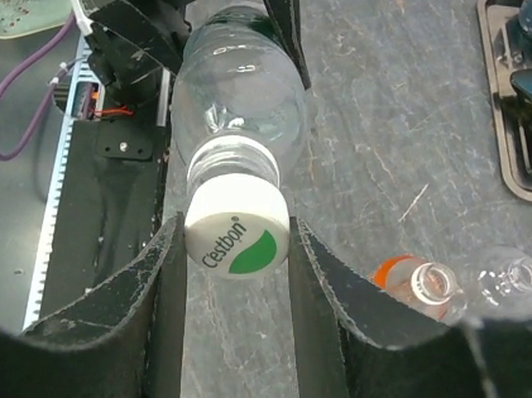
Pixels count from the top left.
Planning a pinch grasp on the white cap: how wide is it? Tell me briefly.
I'd put it at 1.1 inches.

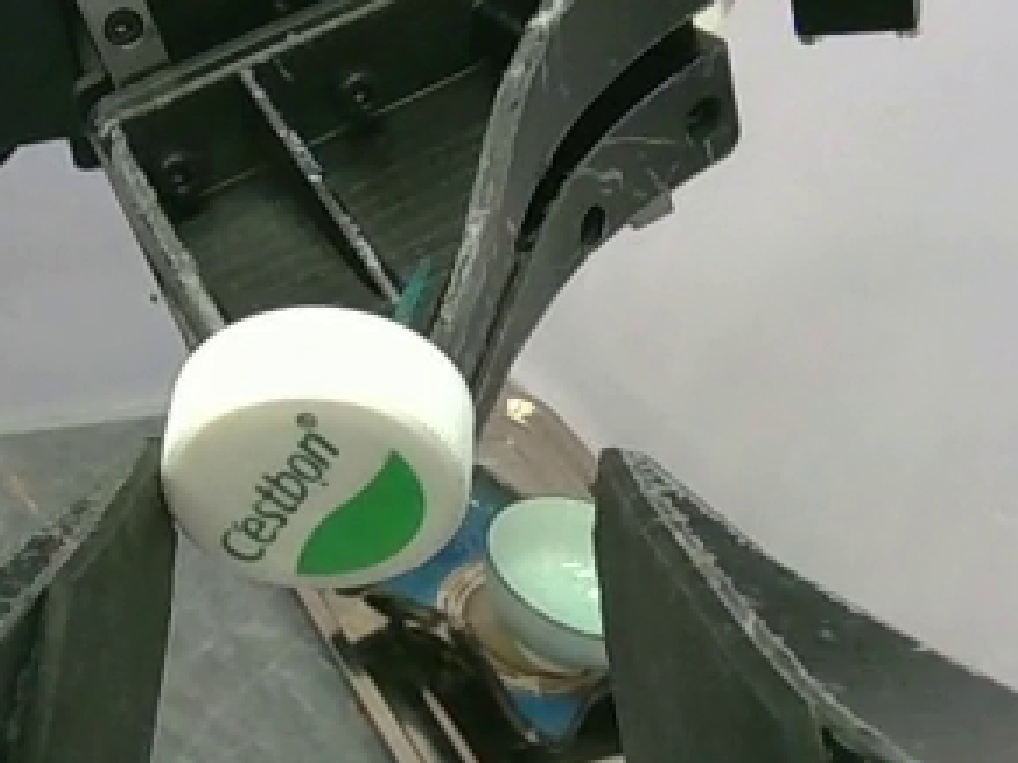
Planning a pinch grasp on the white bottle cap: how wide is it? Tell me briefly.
I'd put it at 1.2 inches.

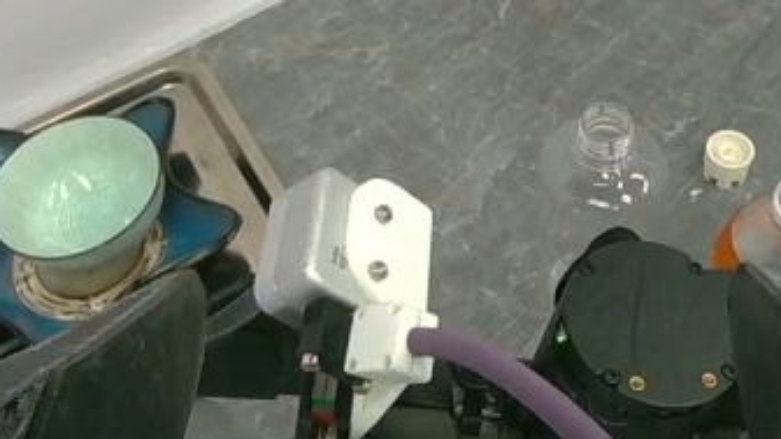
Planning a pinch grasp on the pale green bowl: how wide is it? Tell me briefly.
I'd put it at 4.2 inches.

